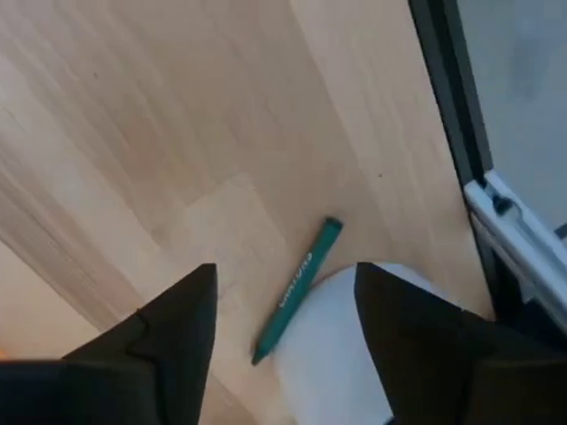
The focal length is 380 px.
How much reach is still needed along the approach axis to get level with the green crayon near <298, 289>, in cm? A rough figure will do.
7
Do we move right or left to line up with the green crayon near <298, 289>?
right
